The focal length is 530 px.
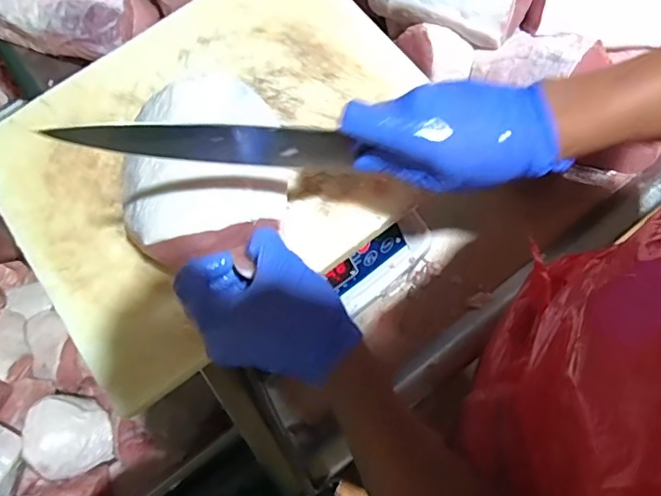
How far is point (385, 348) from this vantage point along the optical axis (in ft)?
1.930

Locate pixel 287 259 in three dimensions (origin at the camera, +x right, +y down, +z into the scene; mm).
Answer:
(-30, 8, 371)

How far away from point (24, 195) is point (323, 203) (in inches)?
10.49

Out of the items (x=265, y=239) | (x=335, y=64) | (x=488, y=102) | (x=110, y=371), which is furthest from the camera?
(x=335, y=64)

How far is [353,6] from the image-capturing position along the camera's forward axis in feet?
1.670

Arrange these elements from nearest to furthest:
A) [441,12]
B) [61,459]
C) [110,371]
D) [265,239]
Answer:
[265,239]
[110,371]
[441,12]
[61,459]

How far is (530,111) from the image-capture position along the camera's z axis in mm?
332

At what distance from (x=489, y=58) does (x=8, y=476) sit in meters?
0.933

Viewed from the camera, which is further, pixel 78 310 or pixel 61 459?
pixel 61 459

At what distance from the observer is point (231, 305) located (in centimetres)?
35.2

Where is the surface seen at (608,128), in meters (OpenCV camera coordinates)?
(0.178, -0.076, 0.325)

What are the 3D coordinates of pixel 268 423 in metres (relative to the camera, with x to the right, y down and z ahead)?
(-0.063, 0.180, 0.555)

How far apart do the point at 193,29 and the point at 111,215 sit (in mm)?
201

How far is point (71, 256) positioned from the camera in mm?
469

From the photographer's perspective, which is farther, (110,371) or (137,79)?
(137,79)

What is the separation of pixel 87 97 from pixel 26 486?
28.08 inches

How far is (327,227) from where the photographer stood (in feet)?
1.478

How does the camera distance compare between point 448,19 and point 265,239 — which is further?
point 448,19

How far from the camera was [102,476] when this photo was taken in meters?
0.943

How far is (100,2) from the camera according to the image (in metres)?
0.693

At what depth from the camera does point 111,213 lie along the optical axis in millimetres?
479

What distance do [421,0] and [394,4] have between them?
0.033 metres

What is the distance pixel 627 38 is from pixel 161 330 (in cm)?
57.4
